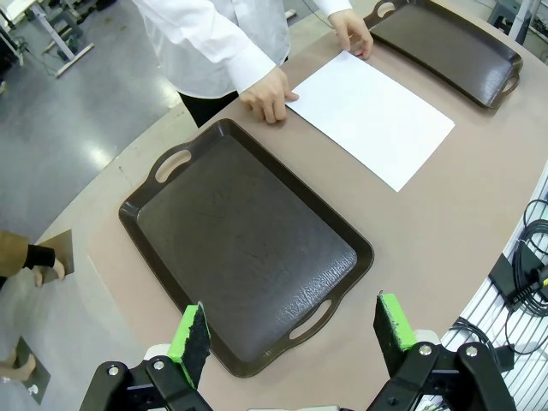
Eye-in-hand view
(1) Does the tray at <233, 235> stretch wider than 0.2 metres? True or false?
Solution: true
